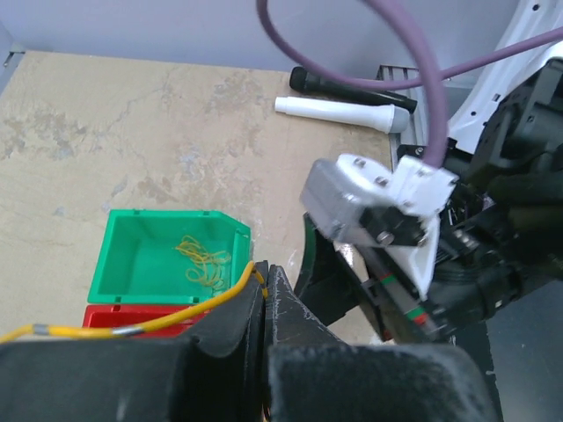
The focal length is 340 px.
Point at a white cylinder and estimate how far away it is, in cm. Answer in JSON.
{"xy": [390, 119], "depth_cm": 58.0}
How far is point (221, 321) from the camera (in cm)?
8.5
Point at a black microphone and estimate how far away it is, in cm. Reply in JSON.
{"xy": [303, 81], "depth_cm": 61.2}
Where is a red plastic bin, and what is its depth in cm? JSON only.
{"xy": [98, 316], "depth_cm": 38.8}
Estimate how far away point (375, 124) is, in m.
0.59
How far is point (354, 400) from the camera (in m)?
0.03
